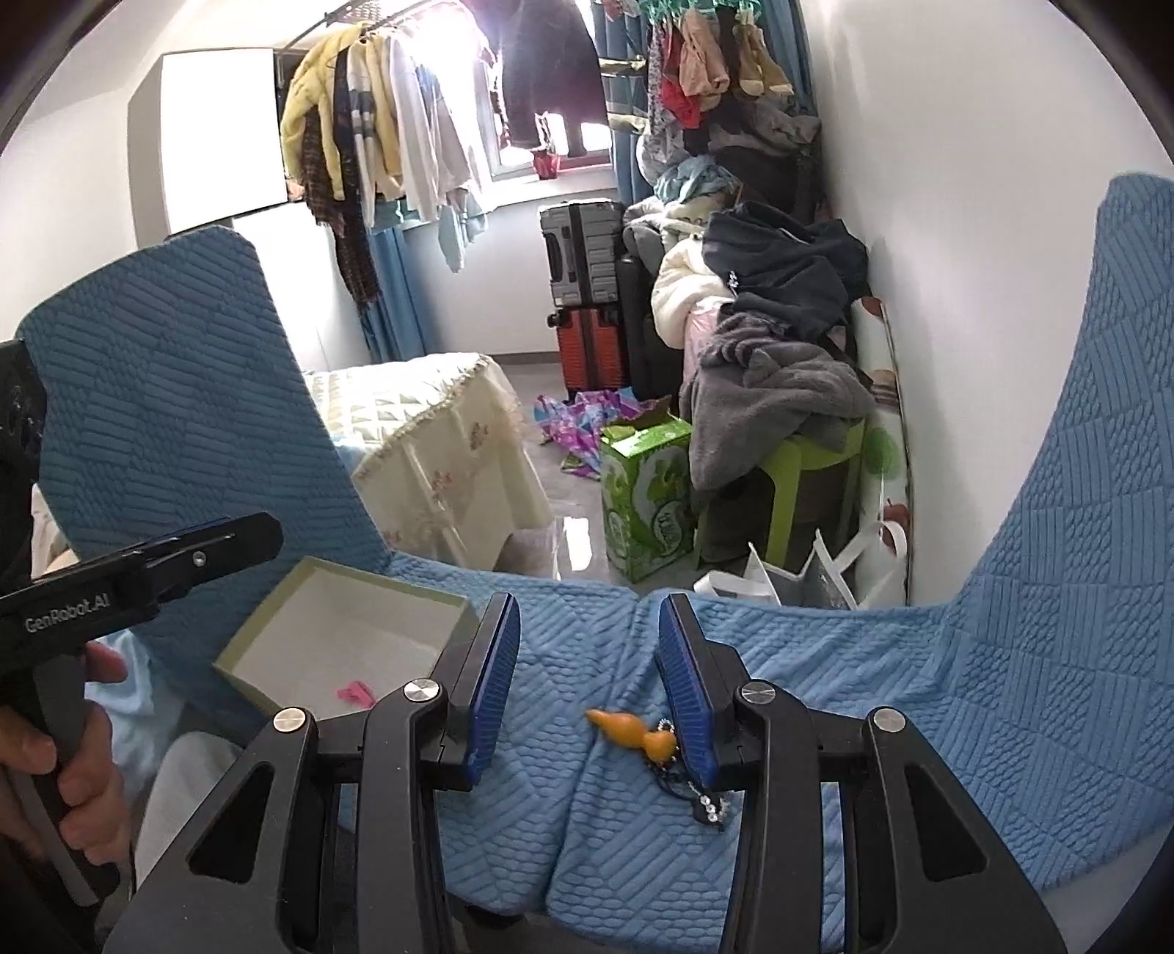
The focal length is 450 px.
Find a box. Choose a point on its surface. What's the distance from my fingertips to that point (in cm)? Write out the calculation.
Where the fingertips would meet: at (587, 613), depth ≈ 12.9 cm
Box: at (650, 525), depth ≈ 99.2 cm
Forward = object depth - fingertip depth = 99.2 - 12.9 = 86.3 cm
Right of the fingertips ≈ 14.7 cm
Down from the fingertips ≈ 4.4 cm
Distance = √(forward² + right² + down²) = √(86.3² + 14.7² + 4.4²) = 87.7 cm
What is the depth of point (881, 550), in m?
0.66
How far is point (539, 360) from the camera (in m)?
2.50
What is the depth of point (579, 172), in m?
1.73
